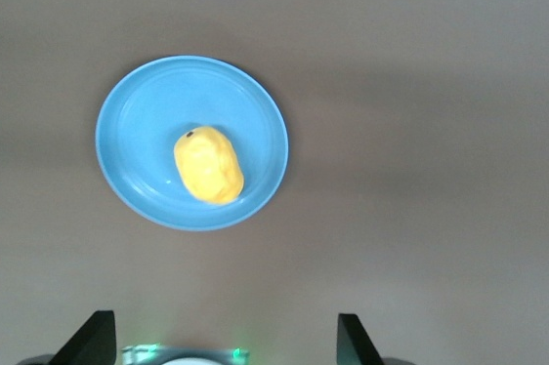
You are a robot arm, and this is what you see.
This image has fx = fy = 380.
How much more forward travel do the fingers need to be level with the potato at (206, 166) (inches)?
Roughly 8.3 inches
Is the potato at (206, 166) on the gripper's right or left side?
Left
